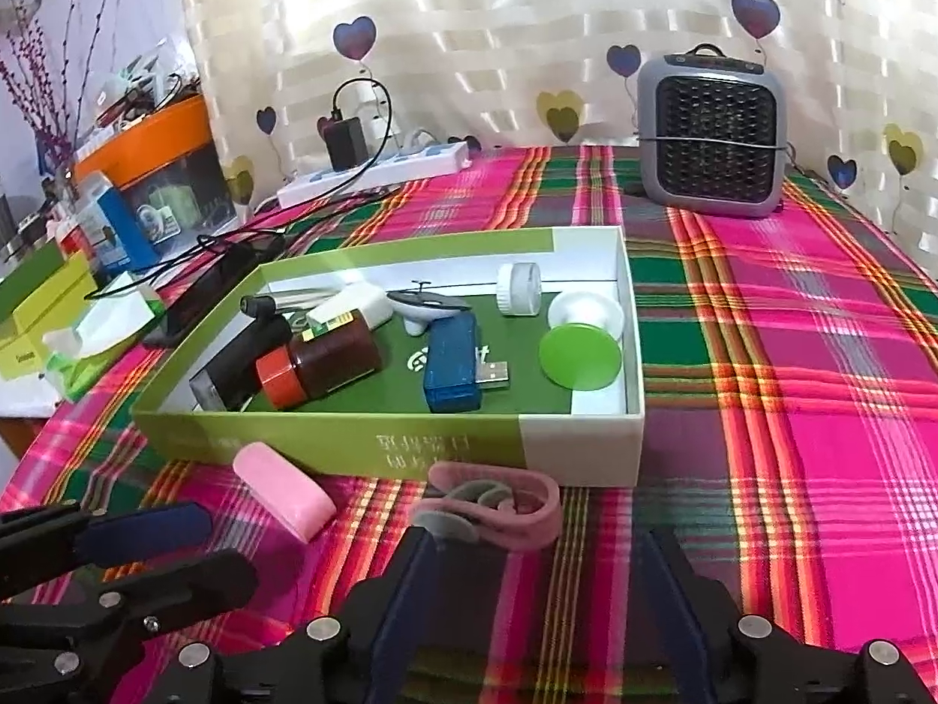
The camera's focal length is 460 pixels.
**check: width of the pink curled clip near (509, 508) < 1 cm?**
No

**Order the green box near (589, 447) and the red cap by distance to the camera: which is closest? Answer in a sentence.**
The green box is closer.

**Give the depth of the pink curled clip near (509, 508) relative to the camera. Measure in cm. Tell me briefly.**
13.8 cm or so.

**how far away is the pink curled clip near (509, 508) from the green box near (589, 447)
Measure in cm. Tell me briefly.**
roughly 3.1 cm

